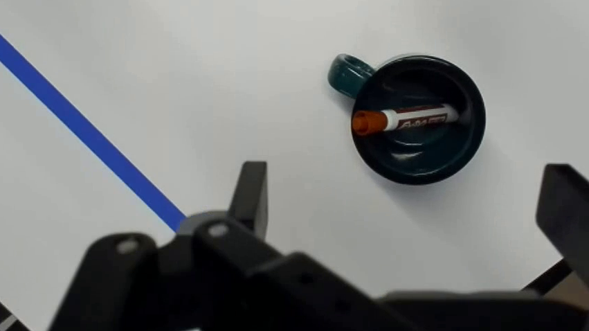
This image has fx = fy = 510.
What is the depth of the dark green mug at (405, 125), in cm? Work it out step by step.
Real span: about 10.3 cm
Edge pixels: (405, 183), (407, 55)
Span in the image = sqrt((407 - 405)^2 + (183 - 55)^2) = 128 px
Depth = focal length * real span / span in the image = 510 * 10.3 / 128 = 41.0 cm
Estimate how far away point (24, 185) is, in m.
0.57
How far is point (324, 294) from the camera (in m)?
0.09
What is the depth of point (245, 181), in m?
0.14
